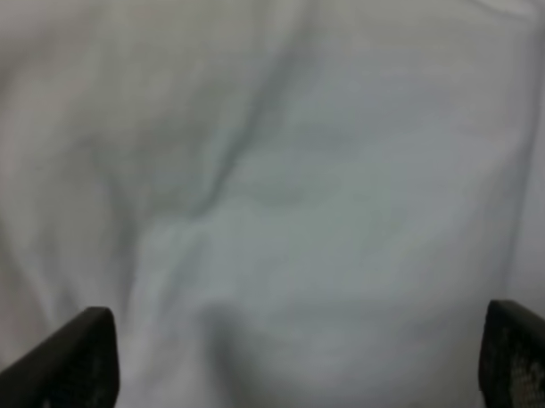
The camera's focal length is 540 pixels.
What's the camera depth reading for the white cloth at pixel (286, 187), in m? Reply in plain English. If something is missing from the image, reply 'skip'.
I'd say 0.182 m.
